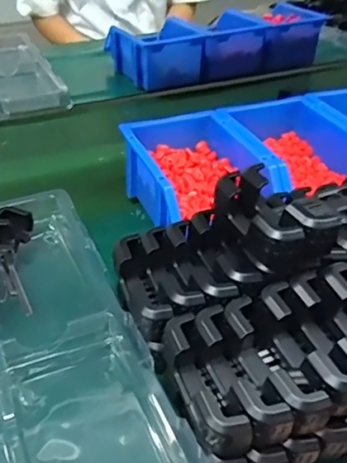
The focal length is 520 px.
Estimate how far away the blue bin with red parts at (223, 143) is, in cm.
56.6
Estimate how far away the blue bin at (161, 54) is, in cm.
89.5
